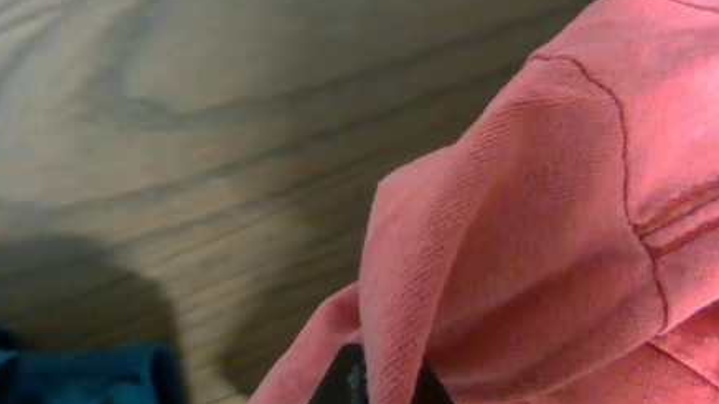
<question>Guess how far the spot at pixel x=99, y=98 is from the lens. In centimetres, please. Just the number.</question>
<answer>19.2</answer>
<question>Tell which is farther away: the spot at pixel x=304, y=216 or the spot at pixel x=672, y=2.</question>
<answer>spot at pixel x=304, y=216</answer>
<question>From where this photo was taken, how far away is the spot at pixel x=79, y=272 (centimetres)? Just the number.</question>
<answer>19.6</answer>
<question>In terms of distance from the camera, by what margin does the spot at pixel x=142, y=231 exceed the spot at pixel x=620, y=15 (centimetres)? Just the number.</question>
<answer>6.8</answer>
